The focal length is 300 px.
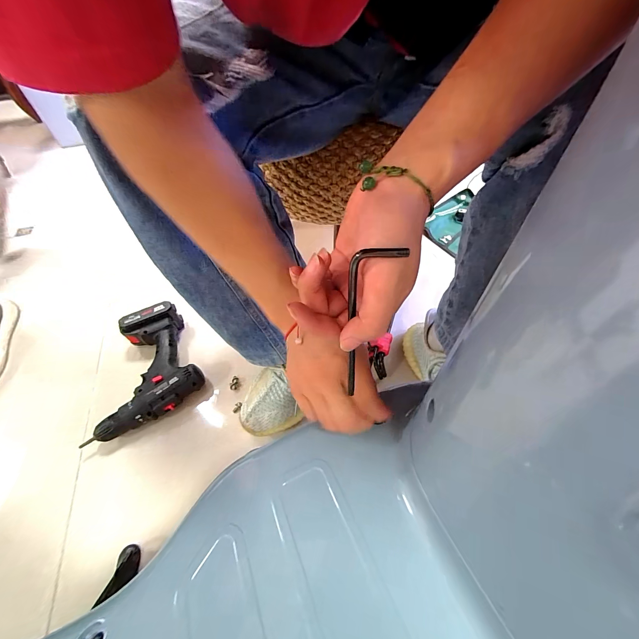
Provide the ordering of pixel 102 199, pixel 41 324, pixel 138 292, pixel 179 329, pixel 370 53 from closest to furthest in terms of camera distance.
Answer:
pixel 370 53
pixel 179 329
pixel 41 324
pixel 138 292
pixel 102 199

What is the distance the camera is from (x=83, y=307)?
85.6cm

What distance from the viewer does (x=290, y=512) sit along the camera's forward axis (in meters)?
0.240

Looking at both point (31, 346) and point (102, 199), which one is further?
point (102, 199)

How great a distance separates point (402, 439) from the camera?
26.2cm

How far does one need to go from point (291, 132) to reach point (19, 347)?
0.726m

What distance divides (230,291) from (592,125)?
0.353 m

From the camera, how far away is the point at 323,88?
0.366 meters

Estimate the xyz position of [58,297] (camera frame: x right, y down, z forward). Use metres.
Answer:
(-0.707, -0.060, 0.804)

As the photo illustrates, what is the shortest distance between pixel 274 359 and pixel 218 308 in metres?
0.122

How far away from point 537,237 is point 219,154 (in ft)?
0.807

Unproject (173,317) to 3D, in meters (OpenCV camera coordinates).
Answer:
(-0.296, -0.005, 0.599)

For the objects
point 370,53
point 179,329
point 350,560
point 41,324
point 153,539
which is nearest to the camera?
point 350,560

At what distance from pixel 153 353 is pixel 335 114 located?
21.79 inches

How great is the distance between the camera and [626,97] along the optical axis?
0.136m

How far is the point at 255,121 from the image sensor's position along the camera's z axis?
0.354m

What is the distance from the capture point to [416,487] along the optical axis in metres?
0.224

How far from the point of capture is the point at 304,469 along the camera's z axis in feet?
0.861

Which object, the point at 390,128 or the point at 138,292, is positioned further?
the point at 138,292

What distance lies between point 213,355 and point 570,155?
22.83 inches

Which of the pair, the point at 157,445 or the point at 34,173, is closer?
the point at 157,445

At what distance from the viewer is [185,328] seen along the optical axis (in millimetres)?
638

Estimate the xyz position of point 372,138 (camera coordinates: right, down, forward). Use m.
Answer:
(0.084, -0.286, 0.469)
